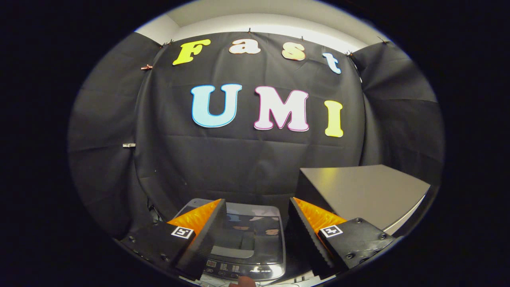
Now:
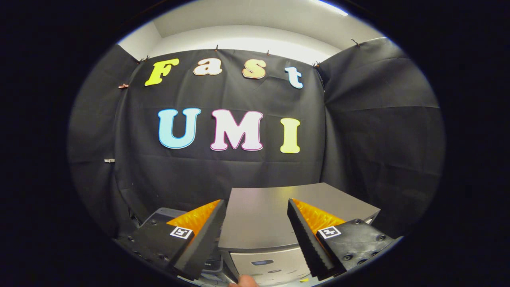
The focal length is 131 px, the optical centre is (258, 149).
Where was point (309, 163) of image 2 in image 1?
[351, 148]
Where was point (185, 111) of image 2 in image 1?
[223, 87]
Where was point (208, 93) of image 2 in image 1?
[248, 70]
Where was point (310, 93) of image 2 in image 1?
[347, 79]
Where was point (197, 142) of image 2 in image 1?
[238, 120]
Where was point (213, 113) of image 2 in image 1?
[257, 89]
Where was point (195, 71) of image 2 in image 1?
[231, 50]
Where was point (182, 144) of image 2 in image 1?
[221, 122]
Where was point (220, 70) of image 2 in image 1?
[258, 49]
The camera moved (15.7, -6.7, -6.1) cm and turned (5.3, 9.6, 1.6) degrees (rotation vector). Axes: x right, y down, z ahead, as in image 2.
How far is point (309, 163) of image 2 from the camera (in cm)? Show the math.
In image 1: (351, 148)
Lens distortion: too large to triangulate
Estimated depth ≈ 99.1 cm
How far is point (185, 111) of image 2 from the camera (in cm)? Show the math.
In image 1: (223, 87)
Lens distortion: too large to triangulate
Estimated depth ≈ 75.8 cm
